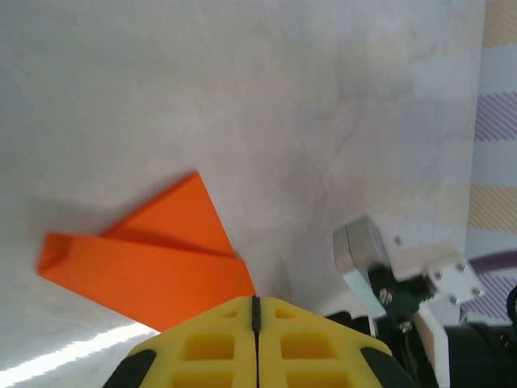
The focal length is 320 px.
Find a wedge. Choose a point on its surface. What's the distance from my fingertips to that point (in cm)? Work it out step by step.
Where the fingertips would meet: pixel (256, 315), depth ≈ 9.3 cm
Wedge: pixel (153, 263), depth ≈ 14.4 cm
Ahead = object depth - fingertip depth = 14.4 - 9.3 = 5.1 cm
Right of the fingertips ≈ -4.6 cm
Down from the fingertips ≈ -0.4 cm
Straight-line distance = sqrt(ahead^2 + right^2 + down^2) = sqrt(5.1^2 + (-4.6)^2 + (-0.4)^2) = 6.9 cm
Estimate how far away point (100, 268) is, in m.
0.13
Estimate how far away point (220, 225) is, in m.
0.18
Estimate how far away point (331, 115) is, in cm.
24.6
